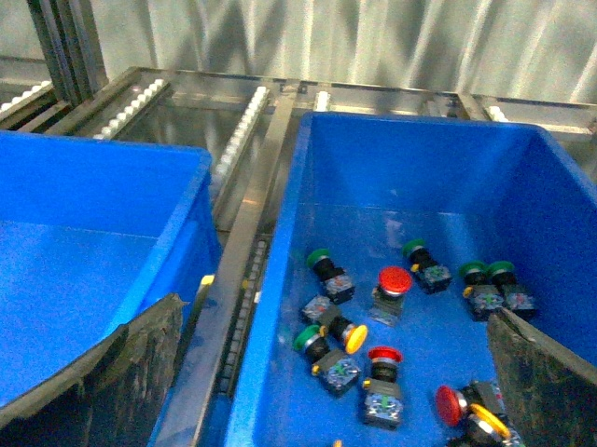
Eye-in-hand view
Along the camera's viewing axis, the red button located at column 382, row 354 is 39.3 cm out.
The distance from the camera to the yellow button located at column 354, row 338 is 40.2 cm.
From the camera, point column 206, row 351 is more distant than point column 134, row 407 by 30.2 cm.
For point column 196, row 355 versus point column 399, row 319, the deeper object is point column 399, row 319.
Of the pair point column 90, row 121 and point column 367, row 373, the one farther out is point column 90, row 121.
The camera depth at point column 27, row 270 is 49.4 cm.
